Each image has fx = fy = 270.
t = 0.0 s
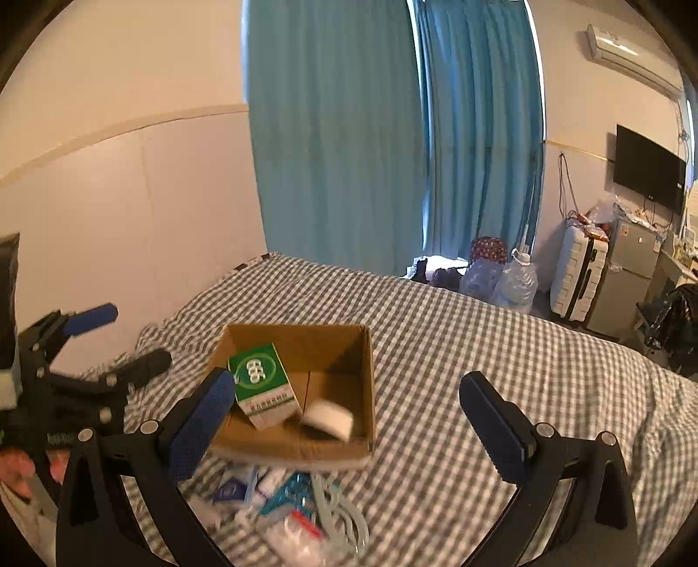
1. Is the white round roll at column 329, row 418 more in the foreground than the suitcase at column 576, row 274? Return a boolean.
true
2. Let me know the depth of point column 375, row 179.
approximately 134.6 centimetres
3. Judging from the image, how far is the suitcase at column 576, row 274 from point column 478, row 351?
approximately 140.8 centimetres
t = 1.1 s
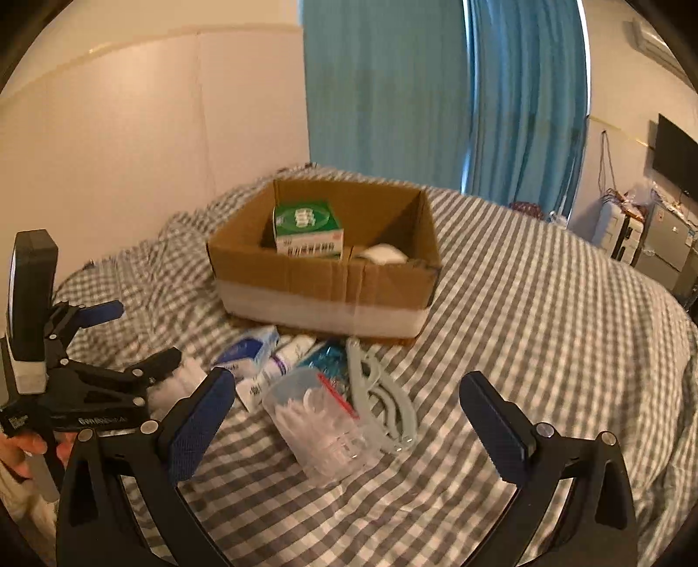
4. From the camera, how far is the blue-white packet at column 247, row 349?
approximately 22.9 centimetres
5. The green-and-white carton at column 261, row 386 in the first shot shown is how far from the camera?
approximately 31.9 centimetres
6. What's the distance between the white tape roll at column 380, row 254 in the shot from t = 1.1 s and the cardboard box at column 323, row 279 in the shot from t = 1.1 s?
approximately 8.1 centimetres
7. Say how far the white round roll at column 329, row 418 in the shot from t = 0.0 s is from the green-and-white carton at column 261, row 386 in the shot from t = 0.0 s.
approximately 9.7 centimetres
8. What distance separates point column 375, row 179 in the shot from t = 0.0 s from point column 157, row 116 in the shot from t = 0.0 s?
approximately 113.0 centimetres
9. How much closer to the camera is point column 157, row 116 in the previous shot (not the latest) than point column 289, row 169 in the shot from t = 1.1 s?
27.6 centimetres
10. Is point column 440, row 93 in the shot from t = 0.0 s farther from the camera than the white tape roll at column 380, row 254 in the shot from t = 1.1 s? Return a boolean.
true
